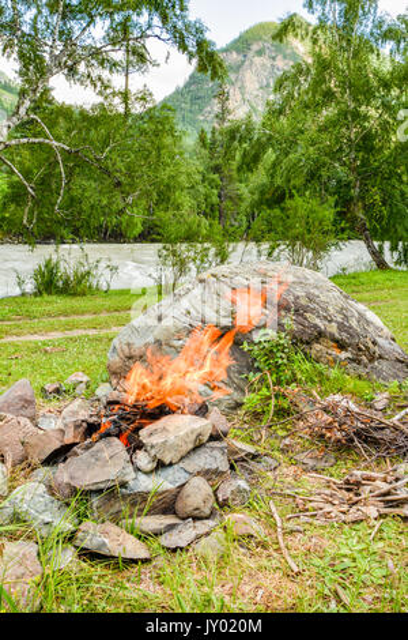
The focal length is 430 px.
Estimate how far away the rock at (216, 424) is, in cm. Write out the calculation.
Opposite edges: (214, 406), (222, 438)
Actual size ≈ 24.7 cm
Size in the image = √((222 − 214)² + (438 − 406)²) = 33 px
Depth = focal length × actual size ÷ size in the image = 430 × 24.7 ÷ 33 = 321.8 cm
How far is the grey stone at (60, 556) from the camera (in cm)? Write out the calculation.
Opposite edges: (47, 557), (77, 557)
Actual size ≈ 15.3 cm
Size in the image = 77 − 47 = 30 px
Depth = focal length × actual size ÷ size in the image = 430 × 15.3 ÷ 30 = 219.3 cm
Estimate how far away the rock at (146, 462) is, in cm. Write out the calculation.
Opposite edges: (133, 453), (153, 470)
Actual size ≈ 17.0 cm
Size in the image = √((153 − 133)² + (470 − 453)²) = 26 px
Depth = focal length × actual size ÷ size in the image = 430 × 17.0 ÷ 26 = 281.2 cm
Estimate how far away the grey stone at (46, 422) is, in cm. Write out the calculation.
Opposite edges: (37, 421), (58, 421)
Actual size ≈ 18.3 cm
Size in the image = 58 − 37 = 21 px
Depth = focal length × actual size ÷ size in the image = 430 × 18.3 ÷ 21 = 374.7 cm
